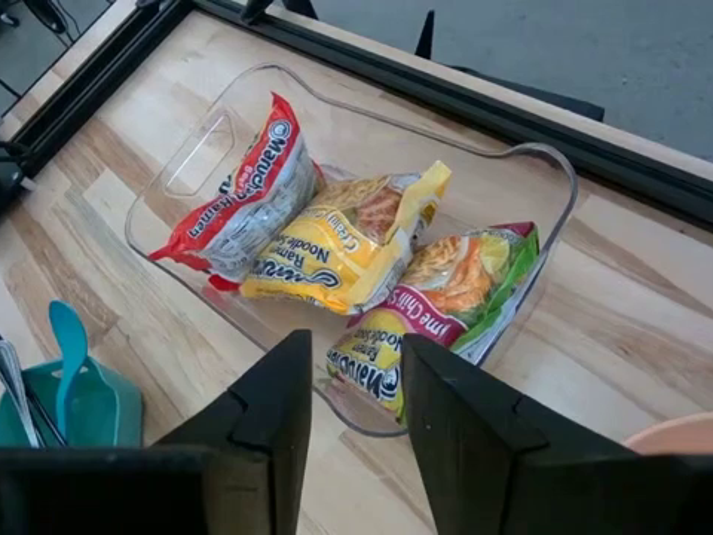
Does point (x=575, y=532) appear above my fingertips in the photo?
No.

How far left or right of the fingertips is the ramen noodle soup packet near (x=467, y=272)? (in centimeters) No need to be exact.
7 centimeters right or so.

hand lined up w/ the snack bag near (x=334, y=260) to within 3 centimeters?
no

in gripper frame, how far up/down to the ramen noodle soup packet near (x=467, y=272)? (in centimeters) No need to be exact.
You'd move 3 centimeters down.

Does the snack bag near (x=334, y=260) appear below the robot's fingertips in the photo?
No.

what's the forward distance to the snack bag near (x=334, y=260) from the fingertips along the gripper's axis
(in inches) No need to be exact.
The snack bag near (x=334, y=260) is 7 inches ahead.

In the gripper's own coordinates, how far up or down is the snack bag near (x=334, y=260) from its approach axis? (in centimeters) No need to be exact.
It's 4 centimeters down in the gripper's frame.

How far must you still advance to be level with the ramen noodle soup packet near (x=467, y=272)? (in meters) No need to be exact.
Approx. 0.13 meters.

